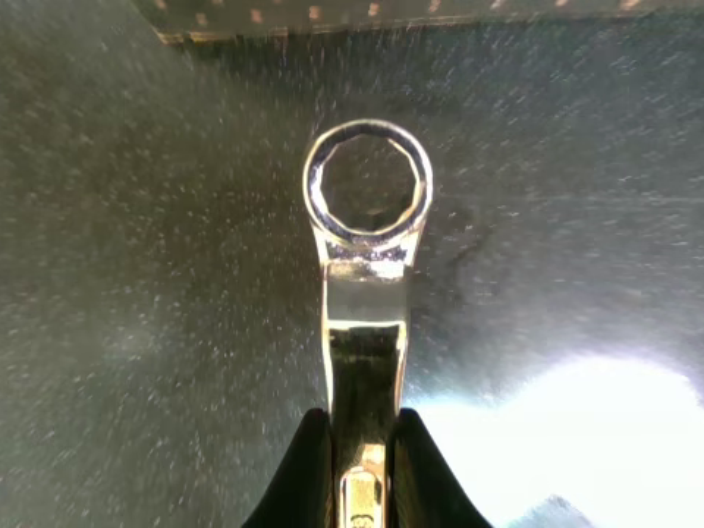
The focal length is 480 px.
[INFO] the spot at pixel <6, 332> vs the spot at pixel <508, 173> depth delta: 0.039 m
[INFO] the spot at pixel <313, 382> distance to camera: 0.228 m
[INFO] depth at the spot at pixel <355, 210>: 0.225 m
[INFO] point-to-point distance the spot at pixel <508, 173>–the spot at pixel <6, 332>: 0.272 m
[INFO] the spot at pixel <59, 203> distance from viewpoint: 0.251 m
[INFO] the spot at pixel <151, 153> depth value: 0.243 m
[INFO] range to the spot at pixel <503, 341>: 0.215 m
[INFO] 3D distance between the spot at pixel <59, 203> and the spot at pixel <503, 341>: 0.237 m
